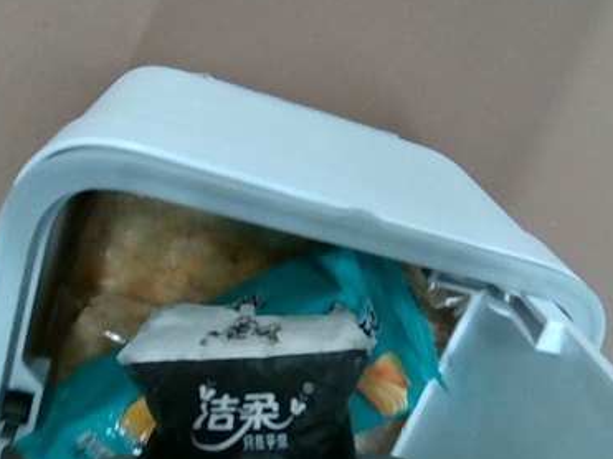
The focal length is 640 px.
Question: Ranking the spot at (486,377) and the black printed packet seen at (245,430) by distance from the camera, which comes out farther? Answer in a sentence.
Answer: Out of the spot at (486,377) and the black printed packet seen at (245,430), the one further from the camera is the spot at (486,377).

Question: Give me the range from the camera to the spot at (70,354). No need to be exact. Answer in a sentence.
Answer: The estimated depth of the spot at (70,354) from the camera is 0.18 m.

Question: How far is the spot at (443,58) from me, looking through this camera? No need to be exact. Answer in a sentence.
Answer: Seen from the camera, the spot at (443,58) lies at a depth of 0.25 m.

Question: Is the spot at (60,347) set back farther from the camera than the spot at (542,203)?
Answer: nope

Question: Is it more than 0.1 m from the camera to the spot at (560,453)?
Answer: yep

